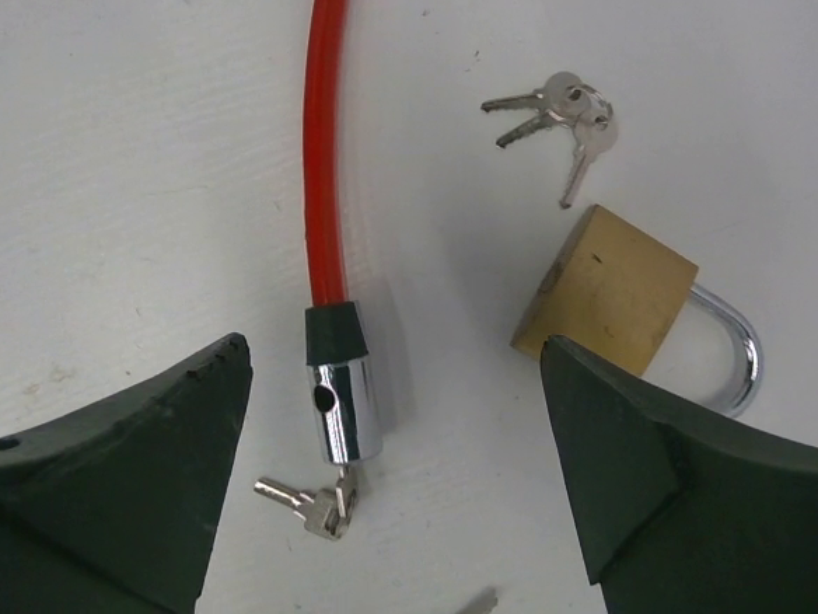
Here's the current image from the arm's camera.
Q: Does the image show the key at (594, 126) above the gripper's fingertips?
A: Yes.
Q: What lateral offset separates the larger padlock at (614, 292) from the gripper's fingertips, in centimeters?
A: 8.4 centimeters right.
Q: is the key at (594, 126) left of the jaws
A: No.
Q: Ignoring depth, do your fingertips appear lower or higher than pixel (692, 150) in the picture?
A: Lower.
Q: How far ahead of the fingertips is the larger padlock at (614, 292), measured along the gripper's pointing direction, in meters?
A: Approx. 0.051 meters.
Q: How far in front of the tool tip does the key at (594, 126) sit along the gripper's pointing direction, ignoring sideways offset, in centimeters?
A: Approx. 11.3 centimeters.
